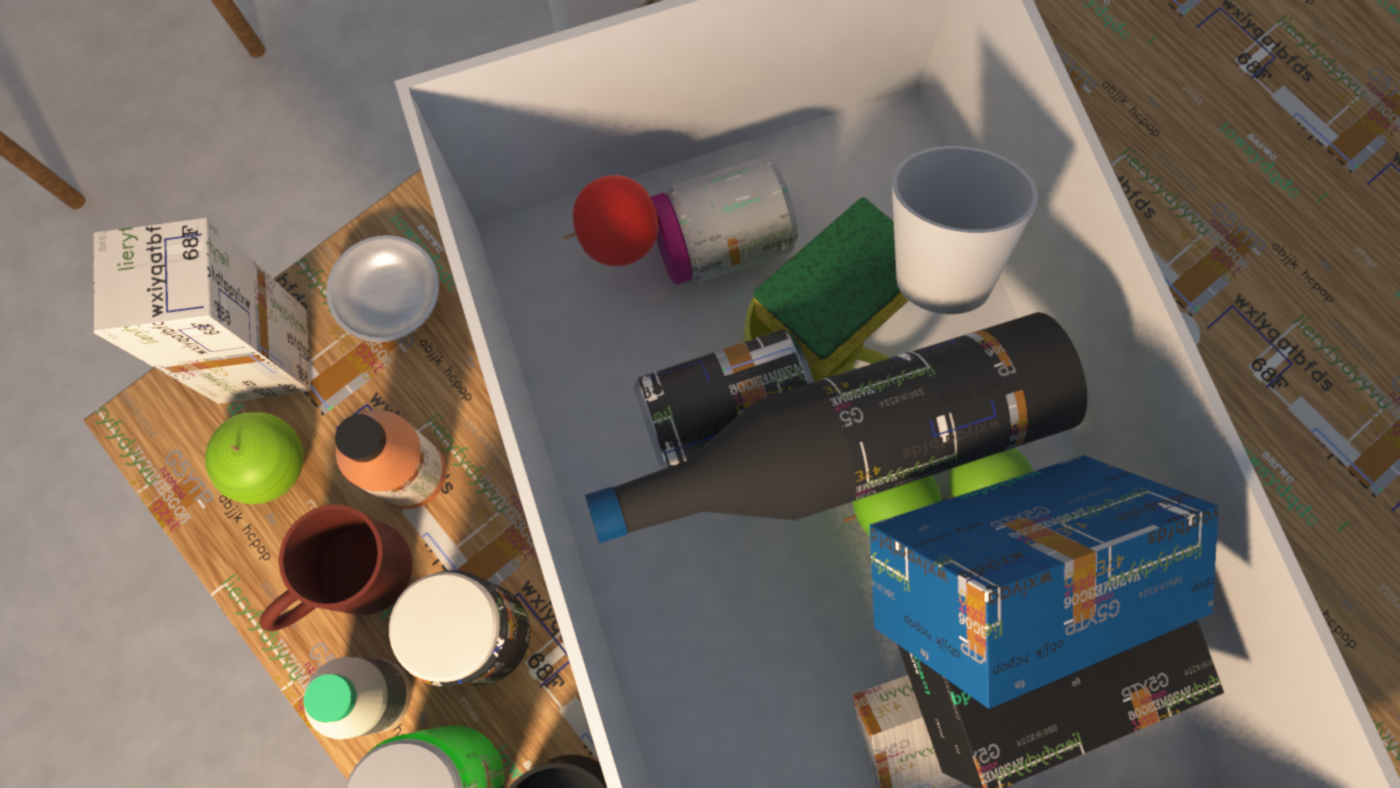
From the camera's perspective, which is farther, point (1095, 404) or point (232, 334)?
point (1095, 404)

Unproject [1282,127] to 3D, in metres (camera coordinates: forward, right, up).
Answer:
(0.926, 0.486, 0.223)

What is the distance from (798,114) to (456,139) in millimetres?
289

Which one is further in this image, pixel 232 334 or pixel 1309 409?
pixel 1309 409

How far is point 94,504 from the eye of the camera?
1666 millimetres

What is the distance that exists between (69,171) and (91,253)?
15.2 cm

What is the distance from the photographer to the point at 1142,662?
662mm

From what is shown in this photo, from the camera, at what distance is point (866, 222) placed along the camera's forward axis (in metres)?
0.763

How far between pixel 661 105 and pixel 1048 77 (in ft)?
0.900

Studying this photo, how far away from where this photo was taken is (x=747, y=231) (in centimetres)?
82.7

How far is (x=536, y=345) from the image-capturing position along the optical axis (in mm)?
876

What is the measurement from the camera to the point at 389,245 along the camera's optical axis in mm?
881

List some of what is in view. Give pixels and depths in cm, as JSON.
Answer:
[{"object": "box", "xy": [1042, 575], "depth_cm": 55.5}, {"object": "can", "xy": [715, 391], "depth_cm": 69.9}]

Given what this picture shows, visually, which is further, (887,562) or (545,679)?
(545,679)

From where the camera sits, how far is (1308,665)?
62.8 centimetres

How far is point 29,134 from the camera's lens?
181.7 centimetres

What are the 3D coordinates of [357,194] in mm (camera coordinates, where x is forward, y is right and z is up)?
(1791, -553, 322)

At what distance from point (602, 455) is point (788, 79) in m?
0.320
